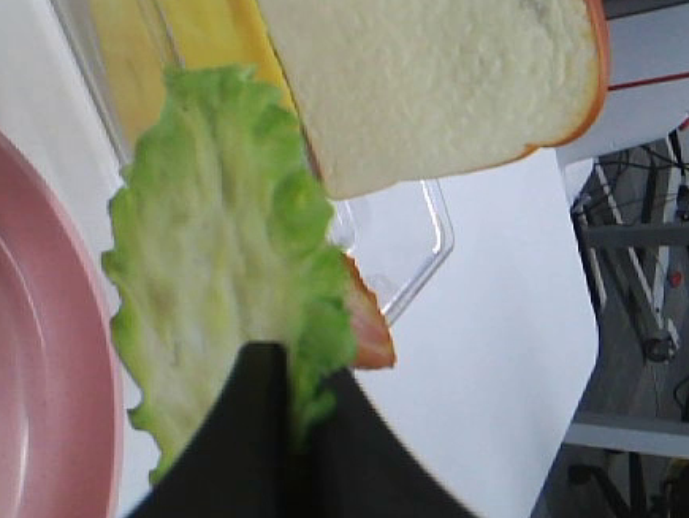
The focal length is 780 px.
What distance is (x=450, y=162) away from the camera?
0.331 m

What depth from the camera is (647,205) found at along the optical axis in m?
3.065

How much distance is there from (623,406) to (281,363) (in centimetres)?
316.6

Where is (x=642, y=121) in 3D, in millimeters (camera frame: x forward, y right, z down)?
(1609, 594, -279)

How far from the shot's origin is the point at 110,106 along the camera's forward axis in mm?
266

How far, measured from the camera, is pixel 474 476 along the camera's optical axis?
1.633 feet

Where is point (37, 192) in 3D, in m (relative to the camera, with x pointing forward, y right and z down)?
(0.210, -0.085, -0.018)

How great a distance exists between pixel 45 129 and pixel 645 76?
59.49 inches

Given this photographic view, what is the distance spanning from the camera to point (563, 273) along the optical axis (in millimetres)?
637

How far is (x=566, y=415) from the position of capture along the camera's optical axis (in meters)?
0.625

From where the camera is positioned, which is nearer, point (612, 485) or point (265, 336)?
point (265, 336)

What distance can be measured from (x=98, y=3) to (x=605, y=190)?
8.616 feet

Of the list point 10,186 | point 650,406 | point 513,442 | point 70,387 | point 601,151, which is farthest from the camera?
point 650,406

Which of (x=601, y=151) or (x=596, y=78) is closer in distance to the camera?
(x=596, y=78)

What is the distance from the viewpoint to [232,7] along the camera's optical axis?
21.2 cm

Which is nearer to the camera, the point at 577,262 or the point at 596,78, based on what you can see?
the point at 596,78

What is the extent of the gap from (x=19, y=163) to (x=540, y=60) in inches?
7.52

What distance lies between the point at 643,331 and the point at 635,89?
1949 mm

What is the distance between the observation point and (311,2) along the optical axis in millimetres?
317

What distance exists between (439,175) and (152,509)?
27.4 cm

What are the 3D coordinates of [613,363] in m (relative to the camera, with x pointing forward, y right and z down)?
(3.003, 0.976, 0.374)

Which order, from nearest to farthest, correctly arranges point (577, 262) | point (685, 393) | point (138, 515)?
point (138, 515) → point (577, 262) → point (685, 393)

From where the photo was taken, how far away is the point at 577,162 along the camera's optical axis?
1792 millimetres
